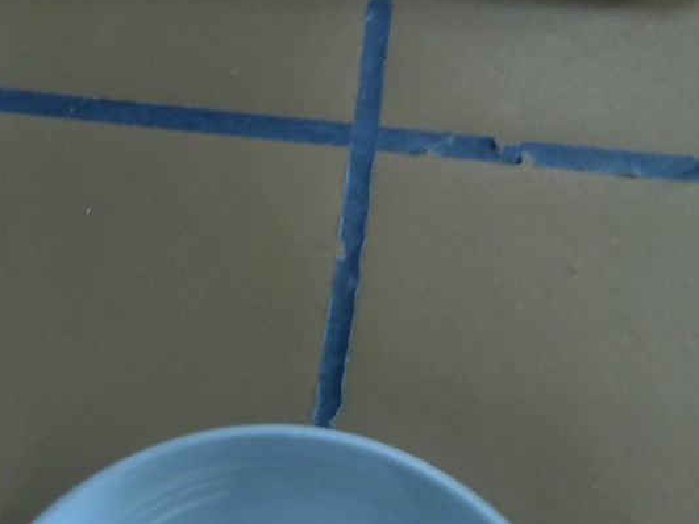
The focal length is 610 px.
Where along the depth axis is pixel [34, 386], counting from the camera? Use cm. 22
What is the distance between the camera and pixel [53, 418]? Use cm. 22
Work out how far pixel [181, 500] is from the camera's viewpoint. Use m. 0.20
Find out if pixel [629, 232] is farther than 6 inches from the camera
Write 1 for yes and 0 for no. 1
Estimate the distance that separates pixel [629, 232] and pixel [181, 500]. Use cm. 18
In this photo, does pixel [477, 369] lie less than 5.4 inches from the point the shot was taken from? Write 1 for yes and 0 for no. 0
